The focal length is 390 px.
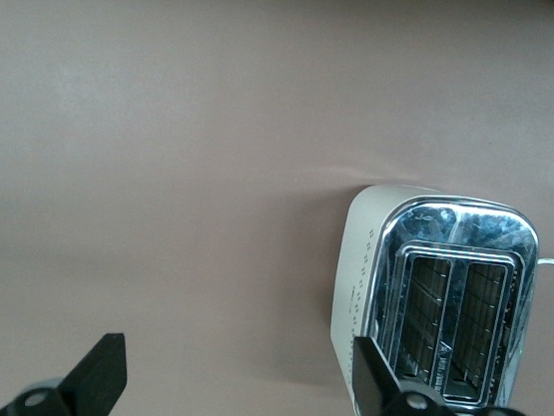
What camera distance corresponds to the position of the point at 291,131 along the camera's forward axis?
51.5 cm

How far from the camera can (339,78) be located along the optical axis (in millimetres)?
507

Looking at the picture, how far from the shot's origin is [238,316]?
54.8cm

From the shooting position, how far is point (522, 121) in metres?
0.519

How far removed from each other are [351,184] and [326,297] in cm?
16.3

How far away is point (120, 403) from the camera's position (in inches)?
22.17

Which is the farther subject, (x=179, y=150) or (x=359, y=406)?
(x=179, y=150)

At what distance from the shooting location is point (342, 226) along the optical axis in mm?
533

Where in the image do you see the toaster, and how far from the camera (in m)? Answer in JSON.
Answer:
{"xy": [364, 262], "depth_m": 0.392}

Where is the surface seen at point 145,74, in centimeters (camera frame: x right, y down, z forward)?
(-17.4, -17.7, 50.2)

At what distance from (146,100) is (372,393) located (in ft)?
1.576

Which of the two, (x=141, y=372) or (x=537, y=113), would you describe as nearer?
(x=537, y=113)

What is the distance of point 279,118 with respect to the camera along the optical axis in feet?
1.681

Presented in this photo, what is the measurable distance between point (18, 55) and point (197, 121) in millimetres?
251

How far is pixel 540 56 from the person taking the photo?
1.669 ft

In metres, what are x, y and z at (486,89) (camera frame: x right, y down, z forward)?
(0.278, -0.158, 0.513)

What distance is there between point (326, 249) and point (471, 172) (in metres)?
0.223

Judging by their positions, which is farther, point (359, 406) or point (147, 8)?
point (147, 8)
